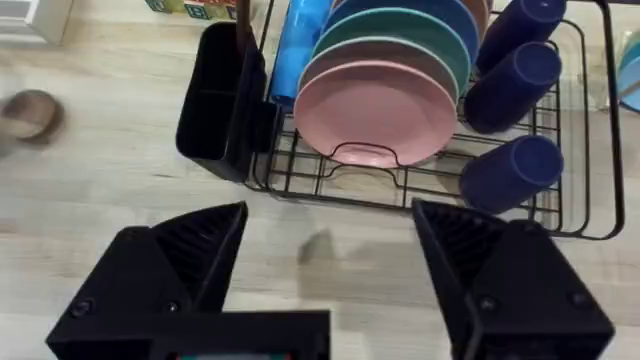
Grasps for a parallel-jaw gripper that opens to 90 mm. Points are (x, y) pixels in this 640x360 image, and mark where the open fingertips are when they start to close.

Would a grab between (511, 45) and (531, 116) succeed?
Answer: Yes

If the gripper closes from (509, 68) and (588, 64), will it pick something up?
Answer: No

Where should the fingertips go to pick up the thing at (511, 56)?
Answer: [[491, 58], [548, 104]]

